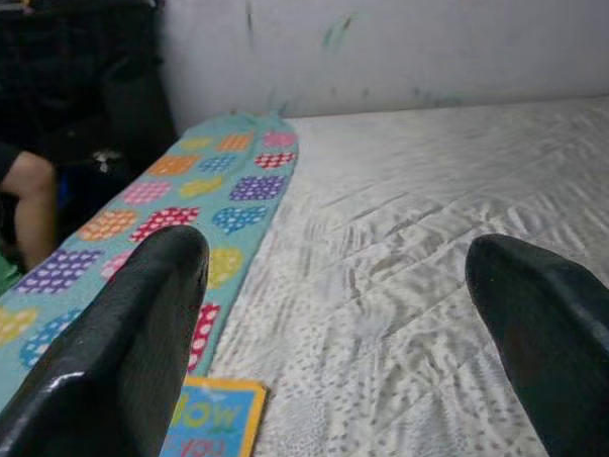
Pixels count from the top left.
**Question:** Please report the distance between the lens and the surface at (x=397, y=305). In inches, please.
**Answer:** 25 inches from the camera.

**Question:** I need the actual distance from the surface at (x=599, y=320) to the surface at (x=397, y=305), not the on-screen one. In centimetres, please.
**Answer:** Around 60 centimetres.

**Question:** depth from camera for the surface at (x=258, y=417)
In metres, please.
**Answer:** I'd say 0.51 metres.

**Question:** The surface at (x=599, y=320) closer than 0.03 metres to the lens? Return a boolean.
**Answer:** false

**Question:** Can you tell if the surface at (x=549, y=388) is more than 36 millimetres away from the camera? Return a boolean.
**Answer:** true

